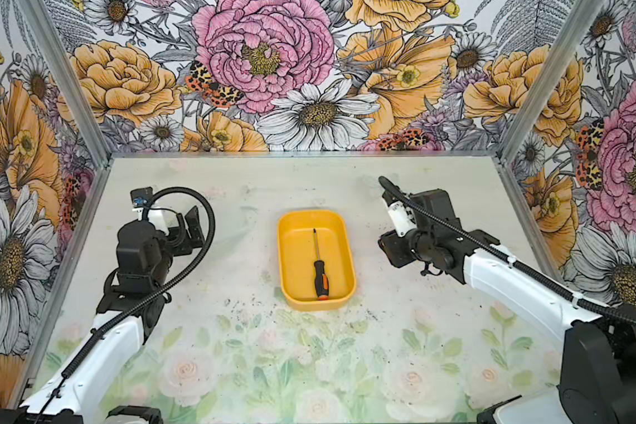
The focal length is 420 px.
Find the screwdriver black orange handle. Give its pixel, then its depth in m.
(321, 288), 0.936 m
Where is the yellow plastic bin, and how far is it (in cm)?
(299, 249), 104.4 cm
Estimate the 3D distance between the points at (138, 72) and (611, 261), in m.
1.157
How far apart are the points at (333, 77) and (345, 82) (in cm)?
4.3
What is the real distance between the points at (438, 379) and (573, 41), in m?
0.813
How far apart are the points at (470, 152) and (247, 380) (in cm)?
92.5
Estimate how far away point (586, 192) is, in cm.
95.5
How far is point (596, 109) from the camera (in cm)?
92.3
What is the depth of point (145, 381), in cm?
84.0
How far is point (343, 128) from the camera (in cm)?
121.9
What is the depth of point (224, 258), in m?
1.014
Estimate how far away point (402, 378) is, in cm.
84.2
